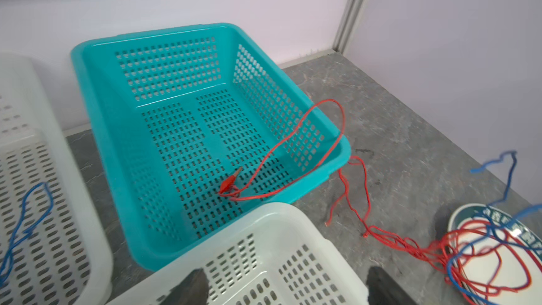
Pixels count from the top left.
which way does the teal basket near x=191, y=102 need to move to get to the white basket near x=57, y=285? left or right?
left

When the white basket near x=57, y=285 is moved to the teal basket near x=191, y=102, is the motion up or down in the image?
up

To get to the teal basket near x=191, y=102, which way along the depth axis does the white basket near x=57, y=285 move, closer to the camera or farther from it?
farther

